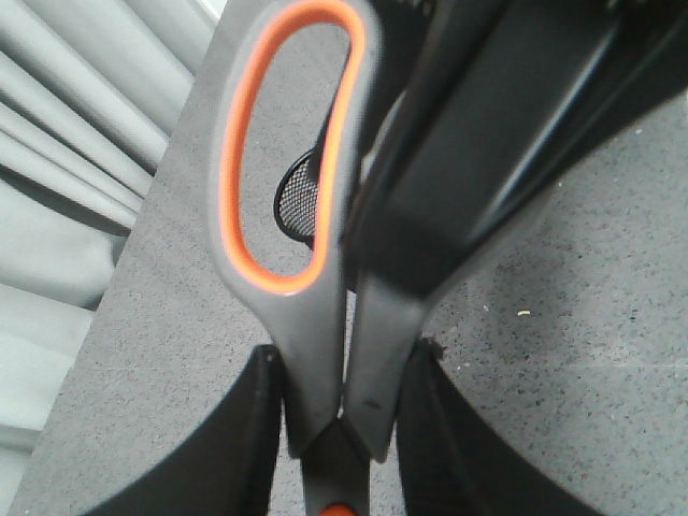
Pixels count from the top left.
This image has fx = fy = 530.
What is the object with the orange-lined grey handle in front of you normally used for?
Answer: Cutting paper and similar materials
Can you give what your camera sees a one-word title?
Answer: Scissors
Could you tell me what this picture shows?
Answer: Grey-handled scissors with an orange lining are seen close up by black gripper fingers, above a speckled grey surface with a black mesh object behind and folded white material to the left.
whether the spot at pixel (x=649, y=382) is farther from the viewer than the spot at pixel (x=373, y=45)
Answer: Yep
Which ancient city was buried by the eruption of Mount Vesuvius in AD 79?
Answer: Pompeii
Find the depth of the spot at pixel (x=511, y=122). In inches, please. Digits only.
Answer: 3.5
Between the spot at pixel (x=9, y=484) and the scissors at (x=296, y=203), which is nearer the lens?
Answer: scissors at (x=296, y=203)
